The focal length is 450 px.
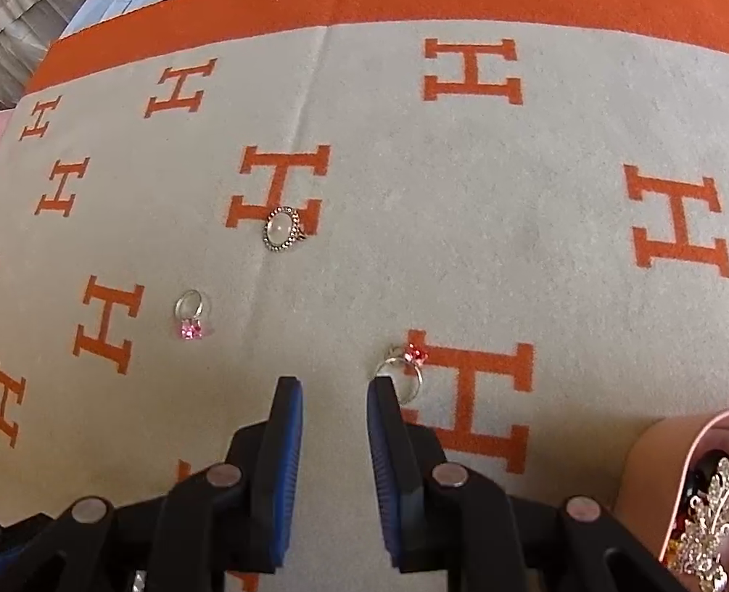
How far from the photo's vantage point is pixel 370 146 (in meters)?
0.19

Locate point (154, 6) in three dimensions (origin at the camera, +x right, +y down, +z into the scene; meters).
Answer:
(-0.174, -0.245, 0.285)

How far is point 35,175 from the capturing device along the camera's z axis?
0.843 feet

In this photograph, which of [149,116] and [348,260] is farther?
[149,116]

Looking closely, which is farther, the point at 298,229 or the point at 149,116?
the point at 149,116

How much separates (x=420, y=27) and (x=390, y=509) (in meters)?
0.22

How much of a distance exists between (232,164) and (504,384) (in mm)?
158

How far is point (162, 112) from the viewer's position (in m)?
0.23

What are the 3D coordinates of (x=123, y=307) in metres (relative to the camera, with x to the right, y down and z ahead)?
(-0.118, 0.007, 0.196)

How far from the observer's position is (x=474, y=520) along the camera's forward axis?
67 mm

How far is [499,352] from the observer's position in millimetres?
149

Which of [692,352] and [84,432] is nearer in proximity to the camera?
[692,352]

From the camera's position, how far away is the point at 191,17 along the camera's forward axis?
10.20 inches

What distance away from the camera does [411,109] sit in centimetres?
18.6

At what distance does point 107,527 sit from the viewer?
0.06m

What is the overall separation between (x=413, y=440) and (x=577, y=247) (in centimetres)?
10.2

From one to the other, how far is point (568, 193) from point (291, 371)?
128 millimetres
